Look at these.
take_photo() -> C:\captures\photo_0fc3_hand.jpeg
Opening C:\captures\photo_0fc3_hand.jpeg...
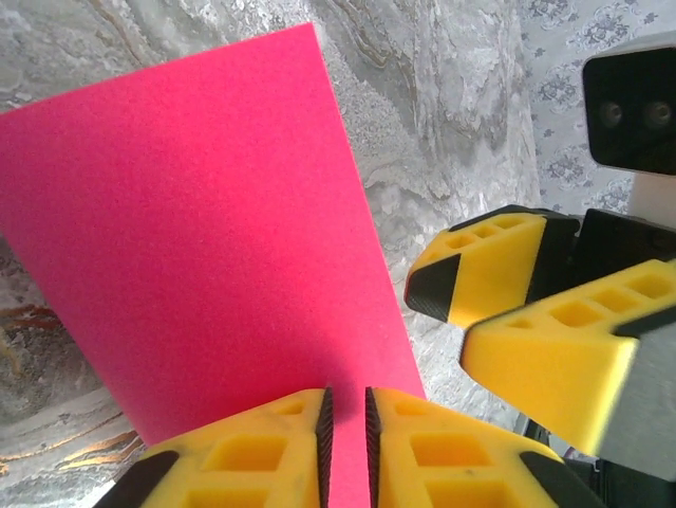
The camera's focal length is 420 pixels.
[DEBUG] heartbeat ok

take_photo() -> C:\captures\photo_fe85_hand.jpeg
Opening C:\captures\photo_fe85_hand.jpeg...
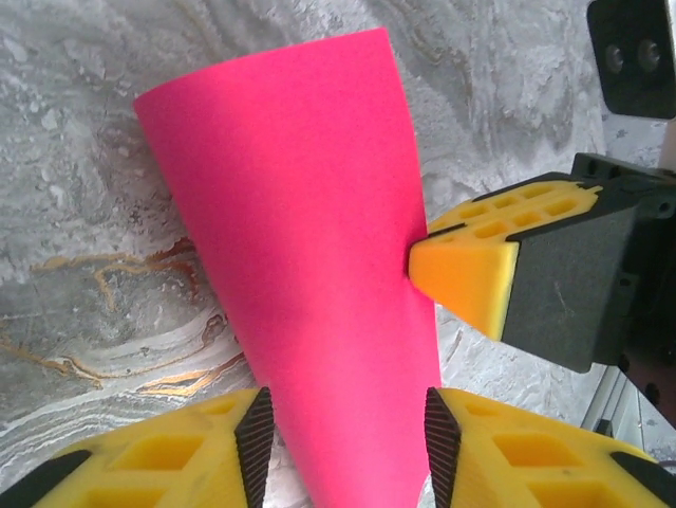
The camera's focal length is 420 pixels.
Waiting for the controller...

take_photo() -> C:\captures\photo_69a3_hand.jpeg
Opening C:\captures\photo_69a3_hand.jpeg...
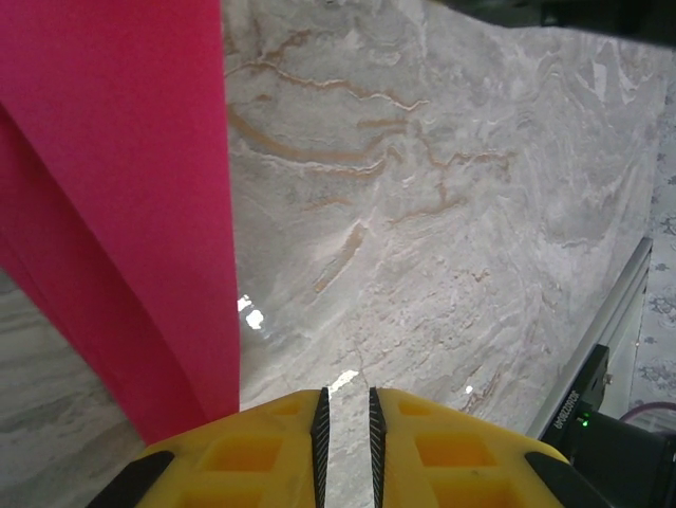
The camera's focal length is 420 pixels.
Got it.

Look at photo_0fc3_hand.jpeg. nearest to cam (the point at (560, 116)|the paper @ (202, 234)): the paper @ (202, 234)
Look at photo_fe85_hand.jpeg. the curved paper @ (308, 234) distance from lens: 5 inches
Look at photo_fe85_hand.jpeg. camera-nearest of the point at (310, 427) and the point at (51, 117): the point at (51, 117)
